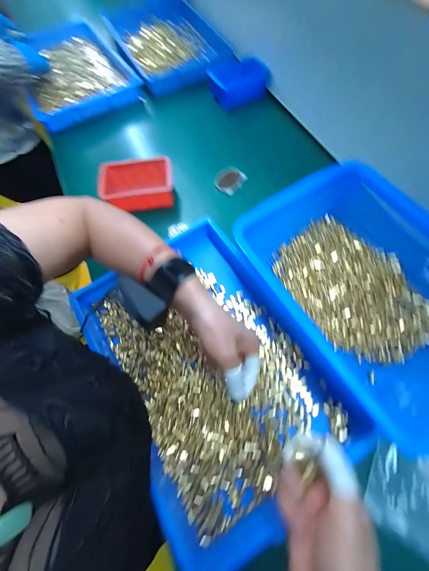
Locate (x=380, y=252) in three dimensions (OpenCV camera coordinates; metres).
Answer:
(0.295, -0.059, 0.360)

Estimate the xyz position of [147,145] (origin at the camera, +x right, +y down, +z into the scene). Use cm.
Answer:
(-23.6, -49.7, 71.8)

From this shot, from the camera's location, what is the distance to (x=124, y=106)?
59.4cm

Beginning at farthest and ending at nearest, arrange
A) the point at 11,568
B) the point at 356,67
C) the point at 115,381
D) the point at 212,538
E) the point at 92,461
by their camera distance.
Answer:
1. the point at 356,67
2. the point at 212,538
3. the point at 115,381
4. the point at 92,461
5. the point at 11,568

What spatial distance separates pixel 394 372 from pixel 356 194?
0.323 m

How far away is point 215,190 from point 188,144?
319 millimetres

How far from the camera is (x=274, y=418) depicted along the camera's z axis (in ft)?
0.988

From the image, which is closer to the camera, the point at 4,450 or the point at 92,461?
the point at 4,450

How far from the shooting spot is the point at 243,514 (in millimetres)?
266

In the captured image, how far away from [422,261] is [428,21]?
0.998m

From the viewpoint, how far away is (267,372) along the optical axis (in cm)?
32.2

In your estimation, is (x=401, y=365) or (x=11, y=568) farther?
(x=401, y=365)

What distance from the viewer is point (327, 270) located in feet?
1.174

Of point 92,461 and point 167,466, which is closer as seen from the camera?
point 92,461

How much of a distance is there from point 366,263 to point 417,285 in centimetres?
11.6

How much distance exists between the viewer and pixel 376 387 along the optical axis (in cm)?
30.4

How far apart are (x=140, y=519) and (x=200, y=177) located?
111.8 cm

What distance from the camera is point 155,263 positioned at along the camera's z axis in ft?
0.753

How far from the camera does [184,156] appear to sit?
87.7 centimetres

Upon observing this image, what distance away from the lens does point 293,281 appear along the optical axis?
1.214ft

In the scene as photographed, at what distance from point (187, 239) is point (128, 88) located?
523 millimetres

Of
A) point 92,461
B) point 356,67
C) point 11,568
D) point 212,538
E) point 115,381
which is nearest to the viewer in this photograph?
point 11,568

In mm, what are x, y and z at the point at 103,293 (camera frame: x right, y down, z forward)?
(-201, 14, 369)
